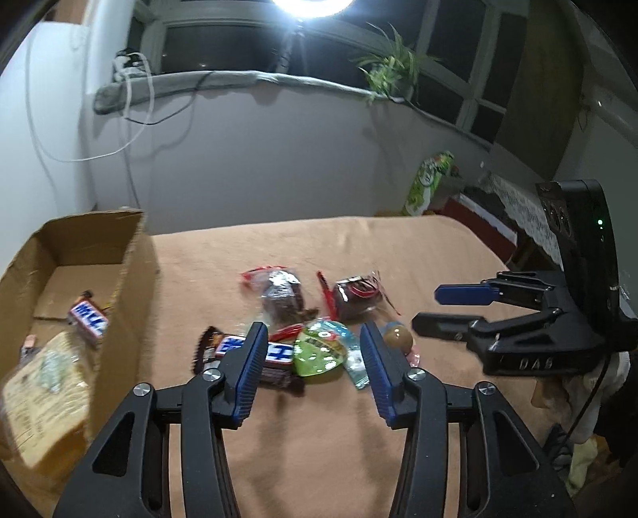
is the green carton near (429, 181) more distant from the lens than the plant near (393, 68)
Yes

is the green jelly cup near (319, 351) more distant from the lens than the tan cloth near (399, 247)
No

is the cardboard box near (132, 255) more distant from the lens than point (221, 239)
No

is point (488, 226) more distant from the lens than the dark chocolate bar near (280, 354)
Yes

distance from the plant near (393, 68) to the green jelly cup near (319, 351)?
Around 73.4 centimeters, point to point.

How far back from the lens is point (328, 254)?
Roughly 28.2 centimeters.

